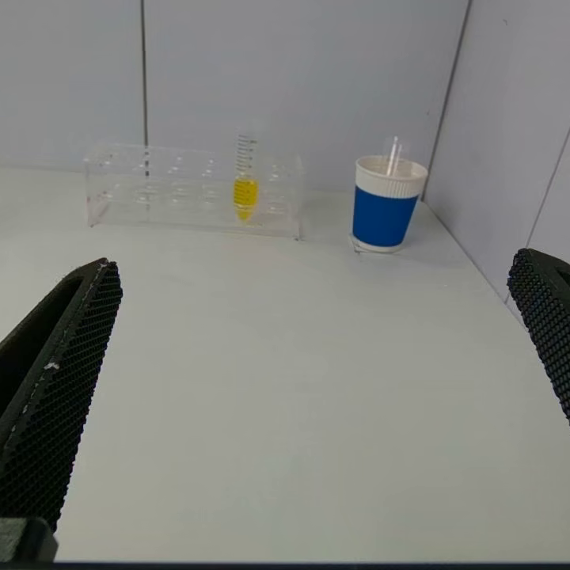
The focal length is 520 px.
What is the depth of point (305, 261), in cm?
53.6
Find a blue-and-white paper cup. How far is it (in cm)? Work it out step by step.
Location: (385, 192)
Endpoints: (354, 199), (413, 210)
Apparent size = sqrt((413 - 354)^2 + (210 - 199)^2) = 60 px
Physical size: about 6.2 cm
Depth = focal length * physical size / apparent size = 520 * 6.2 / 60 = 53.7 cm
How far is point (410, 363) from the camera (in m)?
0.401
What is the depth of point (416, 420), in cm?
34.6
